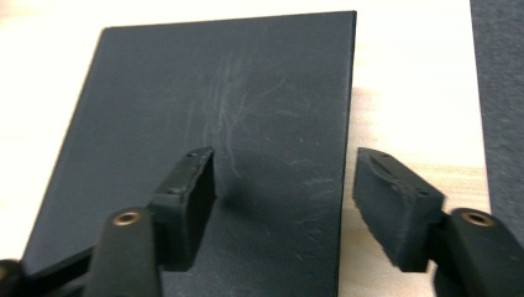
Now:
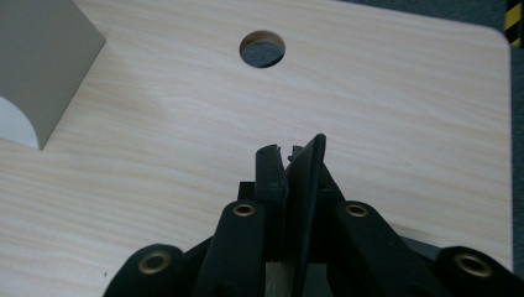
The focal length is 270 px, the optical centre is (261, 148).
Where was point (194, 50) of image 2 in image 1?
out of view
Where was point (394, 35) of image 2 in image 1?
out of view
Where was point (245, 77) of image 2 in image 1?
out of view
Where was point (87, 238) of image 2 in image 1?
out of view
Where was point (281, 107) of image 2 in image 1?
out of view
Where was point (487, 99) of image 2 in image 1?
out of view
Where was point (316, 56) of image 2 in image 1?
out of view
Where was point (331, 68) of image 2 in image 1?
out of view
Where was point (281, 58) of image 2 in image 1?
out of view
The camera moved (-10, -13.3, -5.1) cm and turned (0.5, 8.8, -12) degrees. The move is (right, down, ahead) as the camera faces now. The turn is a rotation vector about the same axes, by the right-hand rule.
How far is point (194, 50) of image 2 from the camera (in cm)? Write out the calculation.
In image 1: out of view, so can't triangulate
Estimated depth ≈ 28.9 cm
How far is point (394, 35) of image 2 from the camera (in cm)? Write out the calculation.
In image 1: out of view, so can't triangulate
Estimated depth ≈ 28.4 cm
